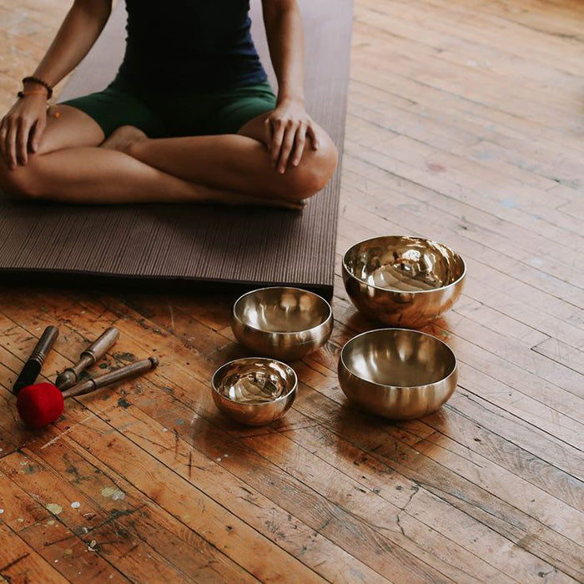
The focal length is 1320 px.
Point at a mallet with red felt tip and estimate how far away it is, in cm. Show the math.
Pixel: (52, 399)
Edges: (19, 412), (158, 360)
Size in pixels = √((158 - 19)² + (412 - 360)²) = 148 px
True size ≈ 23.0 cm
Depth = focal length · true size / size in pixels = 1320 · 23.0 / 148 = 205.1 cm
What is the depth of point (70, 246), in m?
2.422
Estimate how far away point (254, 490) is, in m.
1.995
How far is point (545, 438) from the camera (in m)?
2.096
